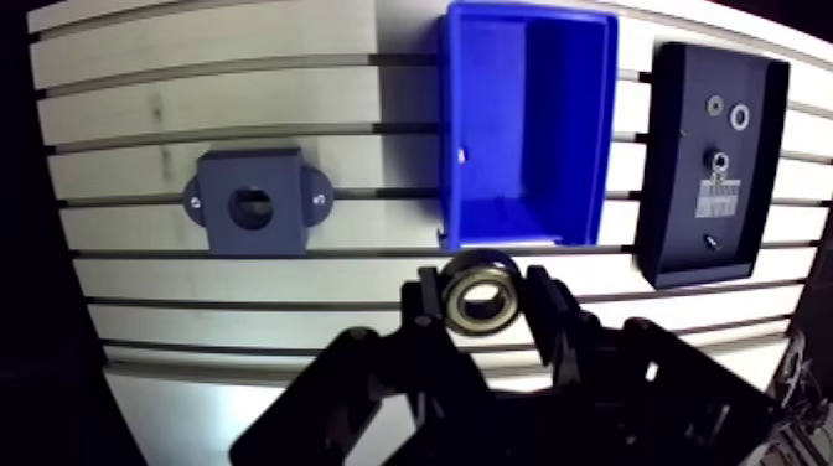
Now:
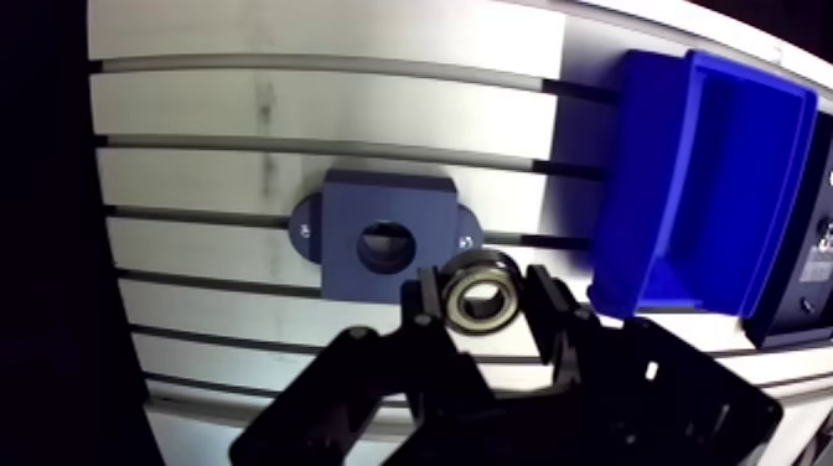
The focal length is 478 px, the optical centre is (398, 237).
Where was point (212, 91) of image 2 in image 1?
[120, 103]
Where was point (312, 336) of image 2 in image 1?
[216, 292]
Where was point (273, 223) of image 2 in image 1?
[174, 199]
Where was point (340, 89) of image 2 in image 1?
[207, 89]
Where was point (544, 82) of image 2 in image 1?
[370, 57]
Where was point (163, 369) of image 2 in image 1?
[115, 334]
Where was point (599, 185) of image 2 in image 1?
[434, 138]
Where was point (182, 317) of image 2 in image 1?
[122, 286]
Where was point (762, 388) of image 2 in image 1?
[684, 334]
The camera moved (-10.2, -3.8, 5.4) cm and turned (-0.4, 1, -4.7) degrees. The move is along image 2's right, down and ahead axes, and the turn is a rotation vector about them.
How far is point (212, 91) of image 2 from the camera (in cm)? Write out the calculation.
Match in image 1: (120, 103)
Lens distortion: too large to triangulate
Estimated depth ≈ 25.5 cm
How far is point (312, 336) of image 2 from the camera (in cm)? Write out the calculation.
Match in image 1: (216, 292)
Lens distortion: too large to triangulate
Estimated depth ≈ 33.0 cm
